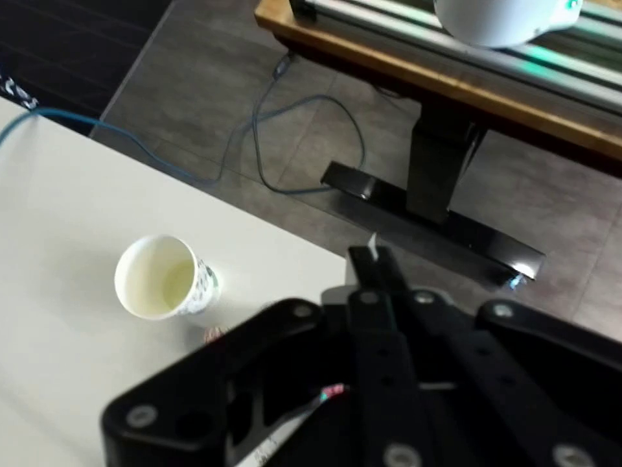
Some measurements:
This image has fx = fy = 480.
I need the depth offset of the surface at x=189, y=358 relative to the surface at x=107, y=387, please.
Roughly -46.0 cm
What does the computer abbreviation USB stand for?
Universal Serial Bus
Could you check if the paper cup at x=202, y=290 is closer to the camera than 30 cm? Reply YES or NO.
NO
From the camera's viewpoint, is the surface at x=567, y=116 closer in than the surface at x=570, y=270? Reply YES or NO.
YES
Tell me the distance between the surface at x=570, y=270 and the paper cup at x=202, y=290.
Roughly 117.8 cm
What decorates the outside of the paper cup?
A small greenish printed pattern
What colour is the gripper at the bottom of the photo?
Black
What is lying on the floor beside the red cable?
The cable is blue, not red
